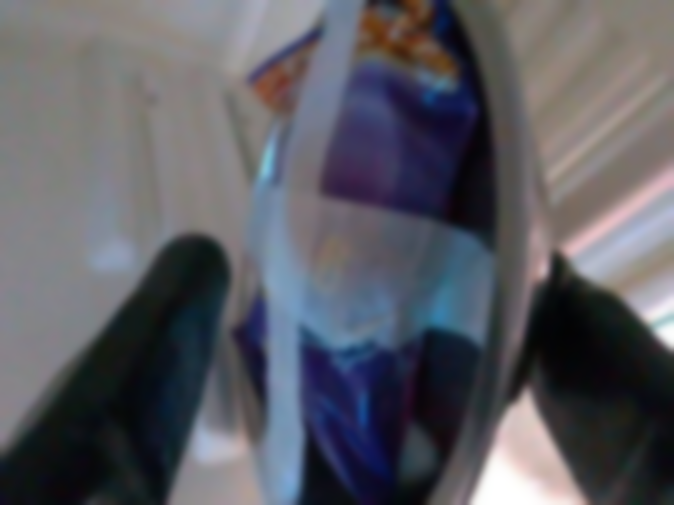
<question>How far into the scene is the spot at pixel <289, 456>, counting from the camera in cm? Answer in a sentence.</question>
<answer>The estimated depth of the spot at pixel <289, 456> from the camera is 10.3 cm.</answer>
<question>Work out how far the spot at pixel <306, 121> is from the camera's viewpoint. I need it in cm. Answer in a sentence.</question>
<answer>The distance between the lens and the spot at pixel <306, 121> is 9.0 cm.</answer>
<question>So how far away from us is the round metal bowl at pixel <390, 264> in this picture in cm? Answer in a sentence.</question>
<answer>From where the picture was taken, the round metal bowl at pixel <390, 264> is about 7.8 cm away.</answer>
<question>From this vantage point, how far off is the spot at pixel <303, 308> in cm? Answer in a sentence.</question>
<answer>In this image, the depth of the spot at pixel <303, 308> is roughly 9.0 cm.</answer>
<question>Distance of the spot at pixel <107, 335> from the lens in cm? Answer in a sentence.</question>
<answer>The z-distance from the camera to the spot at pixel <107, 335> is 6.4 cm.</answer>
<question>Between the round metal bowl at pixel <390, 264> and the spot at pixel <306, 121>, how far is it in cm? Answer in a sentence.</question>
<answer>A straight line from the spot at pixel <306, 121> to the round metal bowl at pixel <390, 264> would be 3.6 cm long.</answer>
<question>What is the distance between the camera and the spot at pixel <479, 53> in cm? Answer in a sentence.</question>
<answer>The distance between the camera and the spot at pixel <479, 53> comes out to 7.5 cm.</answer>
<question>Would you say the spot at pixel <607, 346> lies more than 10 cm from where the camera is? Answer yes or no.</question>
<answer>no</answer>
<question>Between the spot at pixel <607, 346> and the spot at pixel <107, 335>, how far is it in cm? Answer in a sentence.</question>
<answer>Measured in 3D, the distance from the spot at pixel <107, 335> to the spot at pixel <607, 346> is 7.9 cm.</answer>
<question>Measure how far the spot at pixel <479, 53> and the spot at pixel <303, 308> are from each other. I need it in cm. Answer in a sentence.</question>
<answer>distance from the spot at pixel <479, 53> to the spot at pixel <303, 308> is roughly 6.0 cm</answer>
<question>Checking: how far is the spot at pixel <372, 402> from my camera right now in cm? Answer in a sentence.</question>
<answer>Relative to the camera, the spot at pixel <372, 402> sits at a depth of 8.0 cm.</answer>
